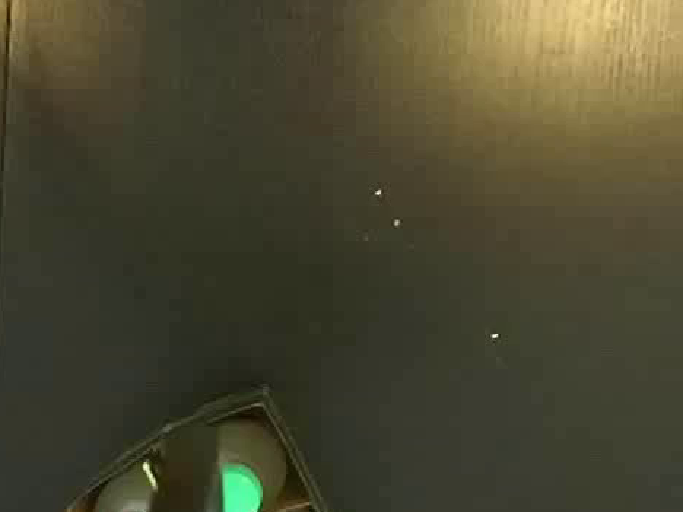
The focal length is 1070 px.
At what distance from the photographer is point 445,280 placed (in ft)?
2.064

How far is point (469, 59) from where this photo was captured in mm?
632

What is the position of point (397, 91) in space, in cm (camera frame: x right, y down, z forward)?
(3.2, -9.5, 63.0)

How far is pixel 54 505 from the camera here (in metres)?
0.620

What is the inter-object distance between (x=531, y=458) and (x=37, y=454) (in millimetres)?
292

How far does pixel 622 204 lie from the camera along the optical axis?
2.074ft

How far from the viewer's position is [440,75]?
631 millimetres

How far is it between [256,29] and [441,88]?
0.368ft

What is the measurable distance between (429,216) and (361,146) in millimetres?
57

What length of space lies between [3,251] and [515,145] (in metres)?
0.305

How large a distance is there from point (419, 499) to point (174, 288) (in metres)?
0.191

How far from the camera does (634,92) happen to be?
2.078 ft

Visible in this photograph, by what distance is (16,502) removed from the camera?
2.033ft

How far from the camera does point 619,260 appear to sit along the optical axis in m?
0.632

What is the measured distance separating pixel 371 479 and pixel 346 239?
14.2 centimetres

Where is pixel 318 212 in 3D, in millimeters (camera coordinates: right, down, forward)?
(-14, -25, 628)

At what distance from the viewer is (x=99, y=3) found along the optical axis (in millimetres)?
627

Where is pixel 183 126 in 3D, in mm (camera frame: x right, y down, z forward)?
(-92, -75, 627)
